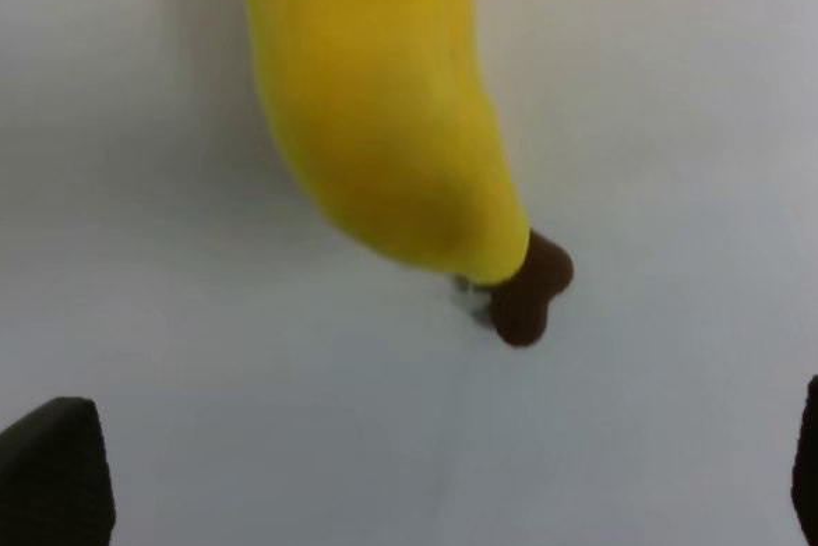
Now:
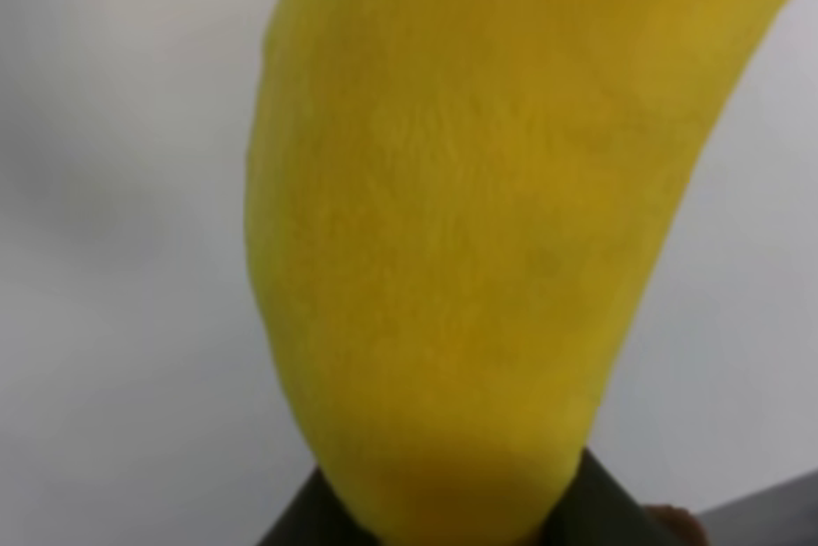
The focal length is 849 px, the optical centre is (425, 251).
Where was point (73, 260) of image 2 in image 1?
[42, 339]
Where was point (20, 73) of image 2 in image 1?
[15, 101]
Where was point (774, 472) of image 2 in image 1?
out of view
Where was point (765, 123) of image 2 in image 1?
out of view
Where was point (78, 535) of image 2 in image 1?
out of view
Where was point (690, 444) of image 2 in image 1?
out of view
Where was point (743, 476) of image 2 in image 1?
out of view
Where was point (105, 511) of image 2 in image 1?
out of view
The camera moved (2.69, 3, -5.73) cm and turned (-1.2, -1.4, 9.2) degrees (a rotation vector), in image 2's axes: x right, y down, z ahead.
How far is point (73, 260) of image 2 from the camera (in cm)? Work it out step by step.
Same point in image 1: (42, 339)
Lens distortion: small
Without the rotation = (42, 339) rotated by (1.2, 1.4, -9.2) degrees = (85, 378)
Disparity in y = 378 - 260 = 118 px
Pixels from centre = 378 - 251 = 127 px
Depth = (focal length * move down - pixels from centre * move ahead) / disparity = (849 * 3 - 127 * (-5.73)) / 118 = (2547 - (-727.71)) / 118 = 3274.71 / 118 = 27.8 cm
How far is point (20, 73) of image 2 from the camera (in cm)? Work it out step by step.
Same point in image 1: (15, 101)
Lens distortion: small
Without the rotation = (15, 101) rotated by (1.2, 1.4, -9.2) degrees = (19, 150)
Disparity in y = 150 - 73 = 77 px
Pixels from centre = 150 - 251 = -101 px
Depth = (focal length * move down - pixels from centre * move ahead) / disparity = (849 * 3 - (-101) * (-5.73)) / 77 = (2547 - 578.73) / 77 = 1968.27 / 77 = 25.6 cm
